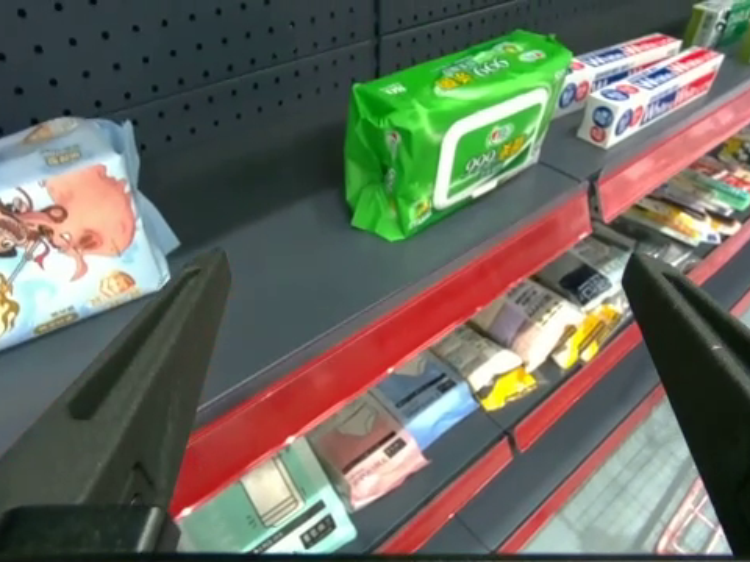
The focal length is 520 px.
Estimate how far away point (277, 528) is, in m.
0.599
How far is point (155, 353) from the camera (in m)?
0.099
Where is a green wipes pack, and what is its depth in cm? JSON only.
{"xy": [449, 119], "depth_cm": 34.7}
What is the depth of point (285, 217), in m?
0.431
